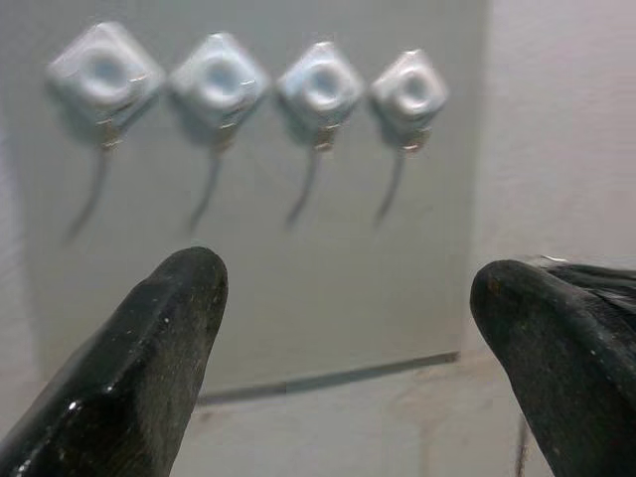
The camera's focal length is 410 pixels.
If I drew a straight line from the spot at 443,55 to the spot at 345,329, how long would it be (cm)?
20.3 centimetres
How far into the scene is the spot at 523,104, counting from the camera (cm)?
30.9 centimetres
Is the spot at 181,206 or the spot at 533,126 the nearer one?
the spot at 181,206
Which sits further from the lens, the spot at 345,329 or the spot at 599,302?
the spot at 345,329
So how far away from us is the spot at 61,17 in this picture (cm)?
20.2 centimetres
